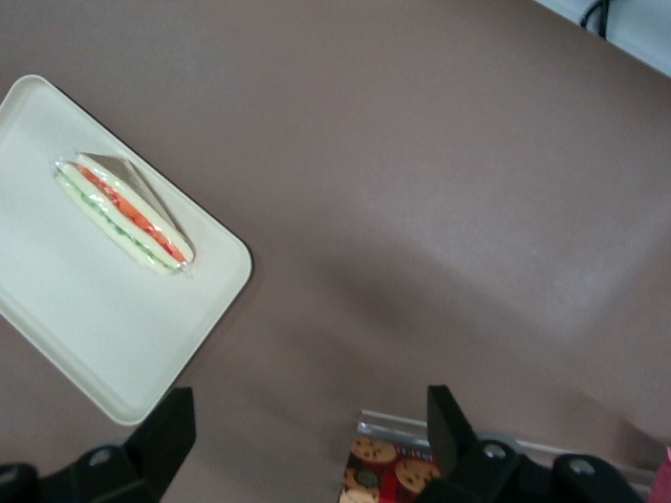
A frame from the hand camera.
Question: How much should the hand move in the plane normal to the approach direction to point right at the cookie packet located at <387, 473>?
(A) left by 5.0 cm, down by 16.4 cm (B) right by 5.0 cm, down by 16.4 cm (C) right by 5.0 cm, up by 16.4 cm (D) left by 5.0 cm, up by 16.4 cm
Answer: (B)

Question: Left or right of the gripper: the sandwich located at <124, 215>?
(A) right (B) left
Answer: (B)

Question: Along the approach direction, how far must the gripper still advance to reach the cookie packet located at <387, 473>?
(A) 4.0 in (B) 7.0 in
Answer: (B)

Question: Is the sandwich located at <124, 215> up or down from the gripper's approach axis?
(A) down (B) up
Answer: (B)

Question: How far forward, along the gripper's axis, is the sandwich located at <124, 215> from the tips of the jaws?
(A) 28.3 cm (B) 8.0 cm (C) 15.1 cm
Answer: (A)

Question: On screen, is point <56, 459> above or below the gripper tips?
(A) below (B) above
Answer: (A)

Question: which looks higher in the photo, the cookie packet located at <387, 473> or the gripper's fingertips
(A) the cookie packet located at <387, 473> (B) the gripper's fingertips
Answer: (B)

